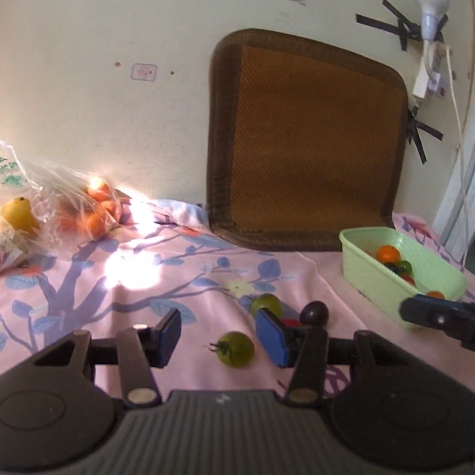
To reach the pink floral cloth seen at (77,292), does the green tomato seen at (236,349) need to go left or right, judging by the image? Left.
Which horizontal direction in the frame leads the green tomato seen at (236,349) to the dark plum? Right.
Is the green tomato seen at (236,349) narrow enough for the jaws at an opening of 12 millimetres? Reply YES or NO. NO.
